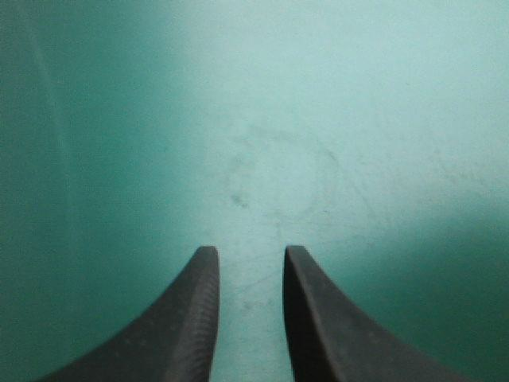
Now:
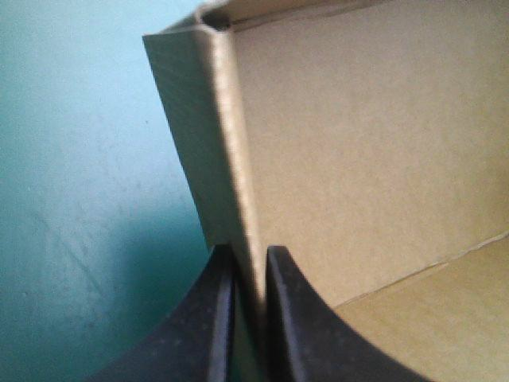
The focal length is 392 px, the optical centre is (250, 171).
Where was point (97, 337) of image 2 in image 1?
[386, 269]
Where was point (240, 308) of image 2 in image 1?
on the gripper
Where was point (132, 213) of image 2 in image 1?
[405, 174]
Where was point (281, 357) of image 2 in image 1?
on the gripper
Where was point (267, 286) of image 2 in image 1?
on the gripper
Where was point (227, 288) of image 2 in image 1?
on the gripper
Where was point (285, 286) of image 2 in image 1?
on the gripper
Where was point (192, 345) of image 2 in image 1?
on the gripper
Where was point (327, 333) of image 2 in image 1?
on the gripper
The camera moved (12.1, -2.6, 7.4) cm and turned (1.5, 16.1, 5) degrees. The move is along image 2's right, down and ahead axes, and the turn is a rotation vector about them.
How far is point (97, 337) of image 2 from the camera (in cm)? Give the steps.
Same point in image 1: (386, 269)
Lens distortion: small
Without the rotation = (386, 269) rotated by (-1.5, -16.1, -5) degrees = (279, 267)
Parallax in x = 279 - 97 = 182 px
Pixels from centre = 279 - 250 = 29 px
Depth = (focal length * move right - pixels from centre * move ahead) / parallax = (392 * 12.1 - 29 * 7.4) / 182 = (4743.2 - 214.6) / 182 = 4528.6 / 182 = 24.9 cm
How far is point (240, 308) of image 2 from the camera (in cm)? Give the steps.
Same point in image 1: it moves with the camera, so can't triangulate
Depth by eye: about 11.9 cm
